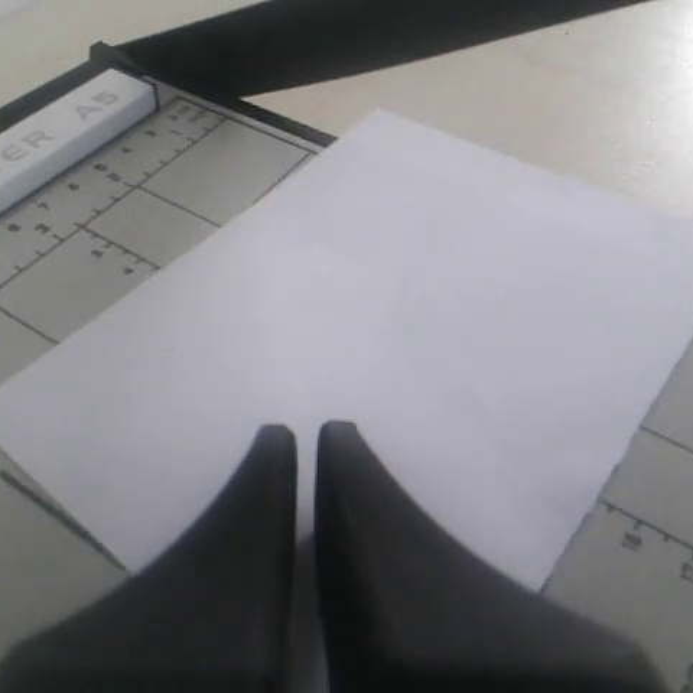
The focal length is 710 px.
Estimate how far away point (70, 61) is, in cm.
31.3
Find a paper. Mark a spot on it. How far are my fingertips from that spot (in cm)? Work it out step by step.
Where the fingertips would meet: at (318, 504), depth ~ 12.0 cm
Paper: at (443, 295), depth ~ 17.1 cm
Ahead = object depth - fingertip depth = 17.1 - 12.0 = 5.1 cm
Right of the fingertips ~ 3.1 cm
Down from the fingertips ~ -3.7 cm
Total distance = sqrt(ahead**2 + right**2 + down**2) = sqrt(5.1**2 + 3.1**2 + (-3.7)**2) = 7.0 cm
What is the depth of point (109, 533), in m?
0.127
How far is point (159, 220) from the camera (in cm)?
18.6
